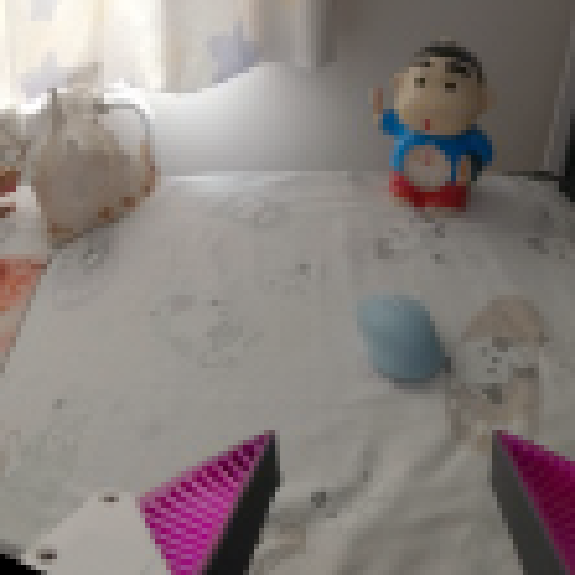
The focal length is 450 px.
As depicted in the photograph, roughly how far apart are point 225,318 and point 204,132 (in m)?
0.575

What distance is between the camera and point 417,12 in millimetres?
687

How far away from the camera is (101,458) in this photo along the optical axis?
12.81 inches

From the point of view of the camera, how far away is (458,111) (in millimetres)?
467

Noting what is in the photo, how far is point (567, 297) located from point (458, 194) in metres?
0.202

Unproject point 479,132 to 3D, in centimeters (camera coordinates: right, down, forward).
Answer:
(23.6, -19.8, 51.2)

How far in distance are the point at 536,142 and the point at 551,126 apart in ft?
0.161

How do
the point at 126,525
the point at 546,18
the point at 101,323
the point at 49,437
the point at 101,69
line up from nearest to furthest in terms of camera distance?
the point at 126,525, the point at 49,437, the point at 101,323, the point at 546,18, the point at 101,69

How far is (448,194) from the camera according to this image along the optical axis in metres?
0.551

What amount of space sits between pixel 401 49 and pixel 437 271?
0.499 meters

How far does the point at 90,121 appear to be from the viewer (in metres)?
0.565

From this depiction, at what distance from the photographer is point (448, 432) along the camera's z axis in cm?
32.5

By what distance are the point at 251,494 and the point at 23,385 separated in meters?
0.362

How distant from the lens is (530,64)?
703mm

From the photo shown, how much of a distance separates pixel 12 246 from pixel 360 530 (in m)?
0.576

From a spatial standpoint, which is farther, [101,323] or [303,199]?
[303,199]

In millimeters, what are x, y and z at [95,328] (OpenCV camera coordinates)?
(-202, 43, 439)

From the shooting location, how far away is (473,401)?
1.132 ft

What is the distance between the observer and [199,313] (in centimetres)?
45.1

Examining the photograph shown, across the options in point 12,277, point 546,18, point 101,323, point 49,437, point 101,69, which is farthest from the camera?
point 101,69

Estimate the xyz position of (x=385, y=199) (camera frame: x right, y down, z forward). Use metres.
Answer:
(0.132, -0.120, 0.600)

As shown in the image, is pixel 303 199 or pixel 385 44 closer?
pixel 303 199

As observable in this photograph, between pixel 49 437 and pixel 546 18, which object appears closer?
pixel 49 437
